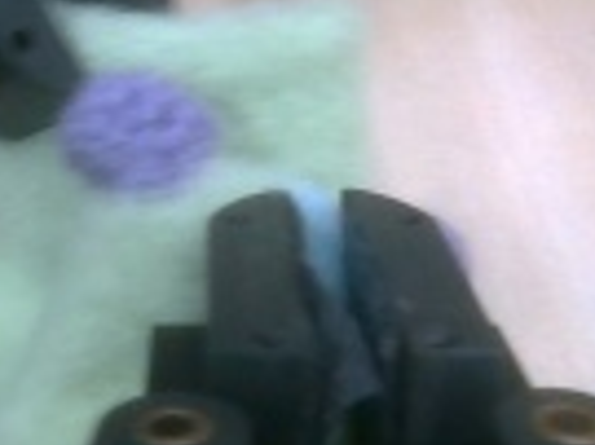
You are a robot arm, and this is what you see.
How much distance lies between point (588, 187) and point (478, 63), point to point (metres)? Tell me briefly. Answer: Straight line: 0.031 metres.
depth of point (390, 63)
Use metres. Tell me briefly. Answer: Depth: 0.182 metres.
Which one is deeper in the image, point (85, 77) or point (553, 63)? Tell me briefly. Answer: It would be point (553, 63).
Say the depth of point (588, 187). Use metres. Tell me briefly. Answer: Maybe 0.172 metres.
